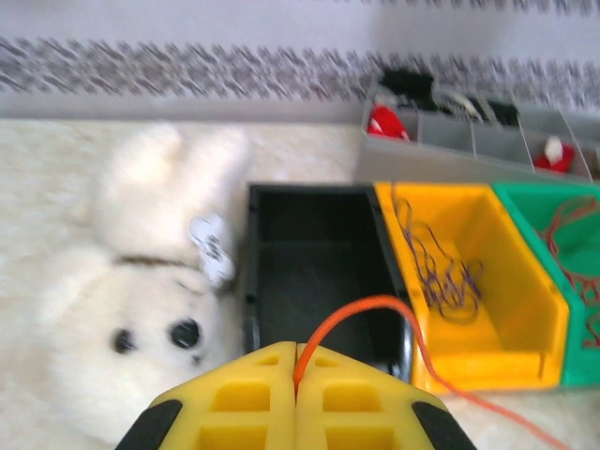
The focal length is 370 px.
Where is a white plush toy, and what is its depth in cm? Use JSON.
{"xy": [141, 316], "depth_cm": 21.3}
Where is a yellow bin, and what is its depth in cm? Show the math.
Pixel: (504, 342)
Edges: (447, 185), (519, 388)
Size in the image = √((519 − 447)² + (388 − 185)²) = 215 px
Actual size ≈ 18.5 cm
Depth = focal length × actual size / size in the image = 370 × 18.5 / 215 = 31.8 cm
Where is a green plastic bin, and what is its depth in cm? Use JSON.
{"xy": [532, 203], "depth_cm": 37.4}
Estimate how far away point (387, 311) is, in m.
0.291
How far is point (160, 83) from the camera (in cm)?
50.6
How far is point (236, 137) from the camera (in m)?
0.301
